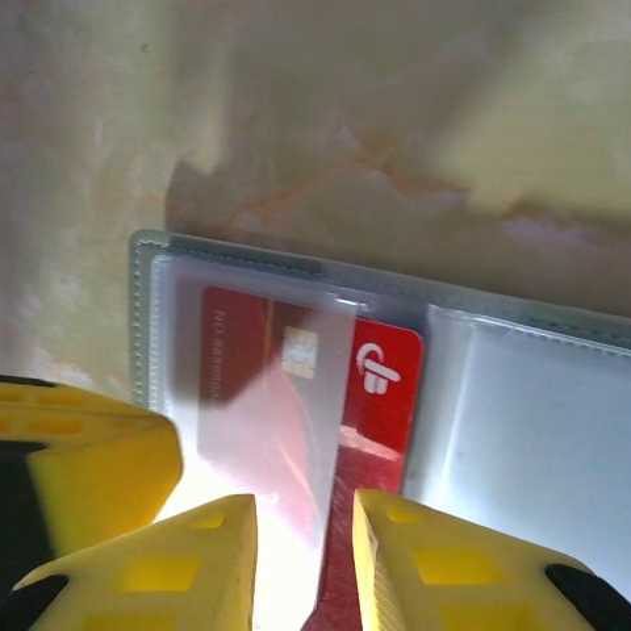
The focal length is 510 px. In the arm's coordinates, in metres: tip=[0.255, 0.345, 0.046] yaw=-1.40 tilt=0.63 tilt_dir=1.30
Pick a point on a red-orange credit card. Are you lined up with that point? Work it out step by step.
Red-orange credit card: pixel (308, 391)
Spot straight below the gripper: (362, 465)
Gap right in the image ≈ -0.013 m
Gap up in the image ≈ 0.015 m
Image right, in the arm's axes = (cos(yaw), sin(yaw)) = (cos(-1.40), sin(-1.40)) = (0.170, -0.985)
Image up, in the arm's axes = (-sin(yaw), cos(yaw)) = (0.985, 0.170)
Move = gap right × image right + gap up × image up = -0.013 × (0.170, -0.985) + 0.015 × (0.985, 0.170) = (0.013, 0.015) m
Target = tip + move = (0.255, 0.345) + (0.013, 0.015) = (0.268, 0.360) m
Distance to move = √(0.013² + 0.015²) = 0.01985 m
Lined up (within 0.02 m)? 0.01985 < 0.02, so yes
